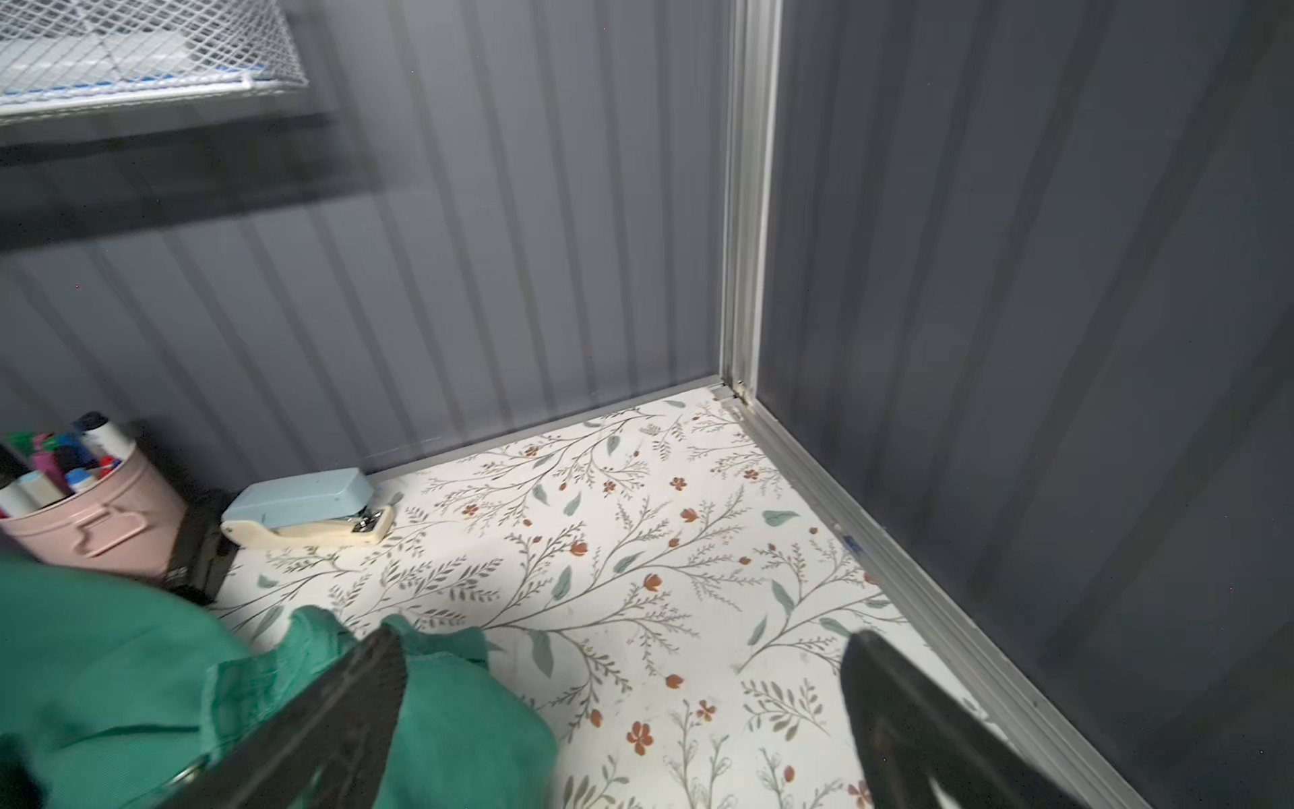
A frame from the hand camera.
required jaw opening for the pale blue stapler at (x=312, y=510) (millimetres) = 68
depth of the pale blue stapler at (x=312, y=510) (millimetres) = 417
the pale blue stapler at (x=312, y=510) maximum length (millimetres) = 146
